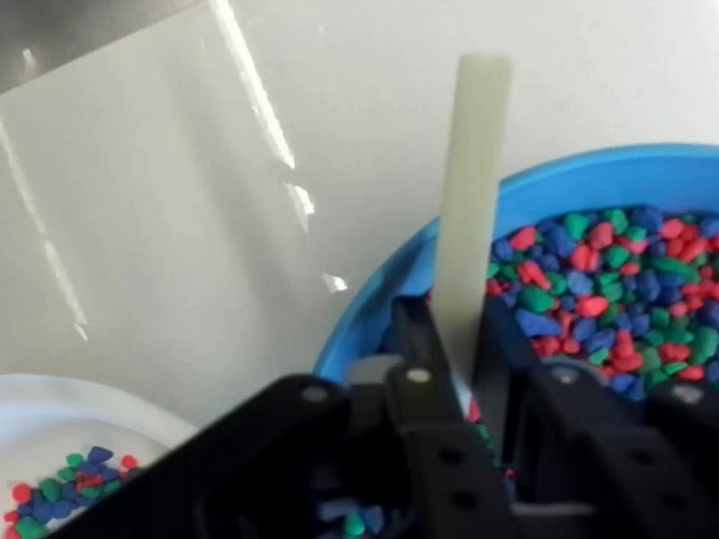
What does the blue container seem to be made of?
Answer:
Plastic
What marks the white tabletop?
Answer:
Bright streaks of reflected light
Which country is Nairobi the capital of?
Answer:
Kenya
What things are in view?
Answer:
A blue bowl and a white dish of colored pebbles, a pale stick-like handle, and a black gripper on a white surface.
Please determine how far apart the spot at pixel 416,18 and the blue bowl @ 677,171 are. (in centimetres) Just the number.
Answer:
9.9
